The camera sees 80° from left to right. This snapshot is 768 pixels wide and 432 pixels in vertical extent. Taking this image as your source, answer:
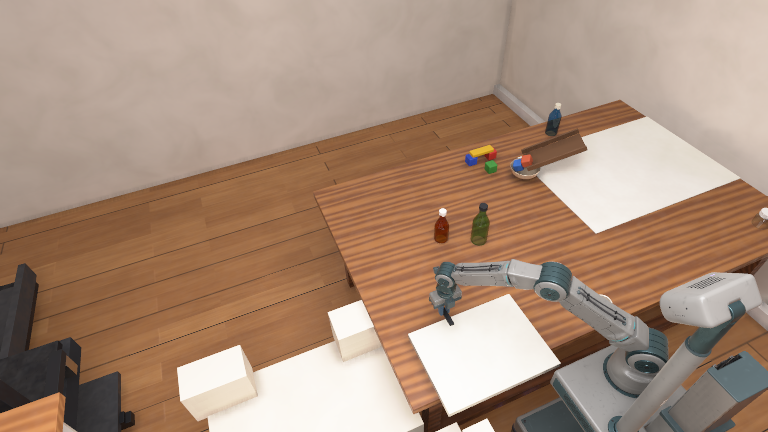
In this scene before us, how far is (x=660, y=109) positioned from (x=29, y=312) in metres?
3.912

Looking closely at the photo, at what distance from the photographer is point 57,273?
3.061 meters

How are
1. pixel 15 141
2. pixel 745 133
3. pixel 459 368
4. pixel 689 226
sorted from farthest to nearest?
pixel 15 141, pixel 745 133, pixel 689 226, pixel 459 368

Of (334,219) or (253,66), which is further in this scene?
(253,66)

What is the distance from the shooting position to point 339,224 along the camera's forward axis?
220.8cm

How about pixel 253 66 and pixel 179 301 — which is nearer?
pixel 179 301

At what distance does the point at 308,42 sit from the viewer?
3.379 m

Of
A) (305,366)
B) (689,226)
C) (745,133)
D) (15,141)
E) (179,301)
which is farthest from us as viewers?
(15,141)

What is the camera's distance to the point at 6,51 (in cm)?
270.9

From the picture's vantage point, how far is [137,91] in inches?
123.59

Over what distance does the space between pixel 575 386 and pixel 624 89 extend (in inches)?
89.11

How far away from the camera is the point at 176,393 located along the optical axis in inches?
96.02

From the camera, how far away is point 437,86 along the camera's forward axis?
4.095 metres

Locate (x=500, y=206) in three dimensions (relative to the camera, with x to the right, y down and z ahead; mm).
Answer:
(570, -47, 2246)

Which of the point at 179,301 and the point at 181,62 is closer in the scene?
the point at 179,301

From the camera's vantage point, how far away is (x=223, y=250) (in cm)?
314.0

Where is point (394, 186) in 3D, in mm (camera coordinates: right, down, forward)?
(55, -153, 2384)

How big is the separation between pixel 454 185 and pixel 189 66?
2074 millimetres

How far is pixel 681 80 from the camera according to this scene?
263.1cm

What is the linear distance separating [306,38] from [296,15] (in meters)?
0.179

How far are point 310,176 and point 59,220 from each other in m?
1.882

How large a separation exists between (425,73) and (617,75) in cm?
152.9

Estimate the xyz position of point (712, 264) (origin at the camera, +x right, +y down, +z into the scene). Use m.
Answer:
(1.392, 0.206, 1.945)
